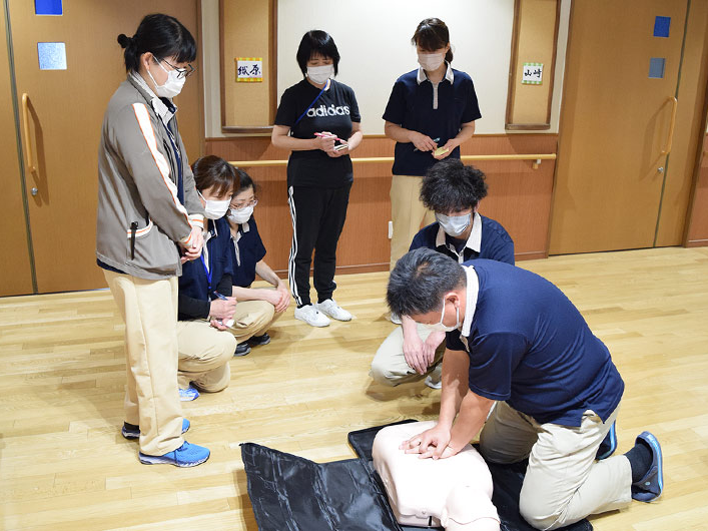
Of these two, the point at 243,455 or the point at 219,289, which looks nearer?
the point at 243,455

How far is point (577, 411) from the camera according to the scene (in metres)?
1.91

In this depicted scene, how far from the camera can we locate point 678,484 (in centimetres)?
222

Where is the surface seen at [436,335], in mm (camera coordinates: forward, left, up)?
(2440, -314, -266)

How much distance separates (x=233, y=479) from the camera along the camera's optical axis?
2.18 metres

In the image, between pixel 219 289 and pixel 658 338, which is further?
pixel 658 338

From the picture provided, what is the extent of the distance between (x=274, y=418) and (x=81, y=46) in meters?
2.39

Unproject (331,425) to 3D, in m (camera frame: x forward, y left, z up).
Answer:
(2.53, 0.09, -0.63)

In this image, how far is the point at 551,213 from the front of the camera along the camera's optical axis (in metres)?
4.82

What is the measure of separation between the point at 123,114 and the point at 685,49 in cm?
454

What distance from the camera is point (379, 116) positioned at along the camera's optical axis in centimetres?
417

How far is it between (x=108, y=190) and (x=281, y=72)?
214 centimetres

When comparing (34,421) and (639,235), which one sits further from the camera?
(639,235)

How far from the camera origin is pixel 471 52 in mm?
4277

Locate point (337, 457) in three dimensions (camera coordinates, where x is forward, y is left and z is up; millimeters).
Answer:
(2317, 58, -695)

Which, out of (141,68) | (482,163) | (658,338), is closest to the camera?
(141,68)

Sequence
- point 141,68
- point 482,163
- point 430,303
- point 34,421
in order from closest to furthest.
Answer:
point 430,303
point 141,68
point 34,421
point 482,163

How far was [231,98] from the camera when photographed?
150 inches

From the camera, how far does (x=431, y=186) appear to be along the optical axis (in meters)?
2.40

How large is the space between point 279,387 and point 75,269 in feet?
5.81

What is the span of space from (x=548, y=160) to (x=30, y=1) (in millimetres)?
3467

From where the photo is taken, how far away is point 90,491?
6.87ft

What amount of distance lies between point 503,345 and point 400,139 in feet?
6.57
